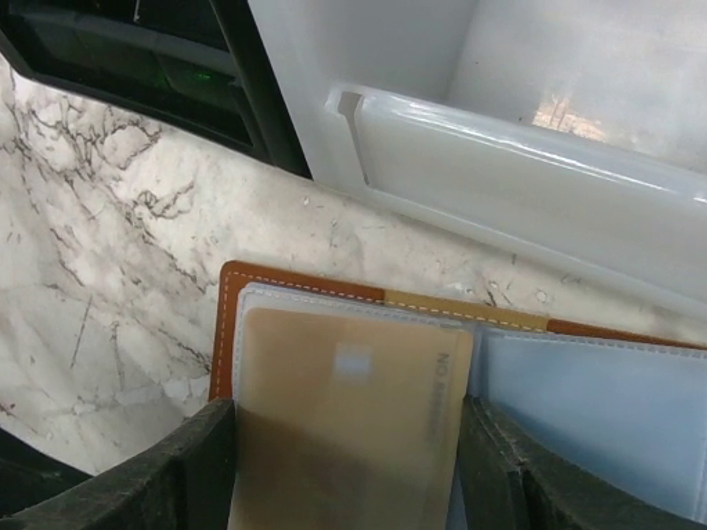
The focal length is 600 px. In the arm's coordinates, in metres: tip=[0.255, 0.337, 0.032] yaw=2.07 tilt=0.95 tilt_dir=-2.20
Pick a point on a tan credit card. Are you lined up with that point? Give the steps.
Tan credit card: at (352, 384)
Where the gripper would land if lowered vertically: (352, 410)
Offset right in the image ≈ 0.004 m
Offset up in the image ≈ 0.008 m
Image right, in the arm's axes = (cos(yaw), sin(yaw)) = (cos(2.07), sin(2.07)) = (-0.479, 0.878)
Image up, in the arm's axes = (-sin(yaw), cos(yaw)) = (-0.878, -0.479)
Move = offset right × image right + offset up × image up = 0.004 × (-0.479, 0.878) + 0.008 × (-0.878, -0.479) = (-0.009, 0.000) m
Goal = tip + move = (0.255, 0.337) + (-0.009, 0.000) = (0.246, 0.337) m
Distance to move = √((-0.009)² + 0.000²) = 0.009 m
Lined up (within 0.02 m)? 0.009 < 0.02, so yes
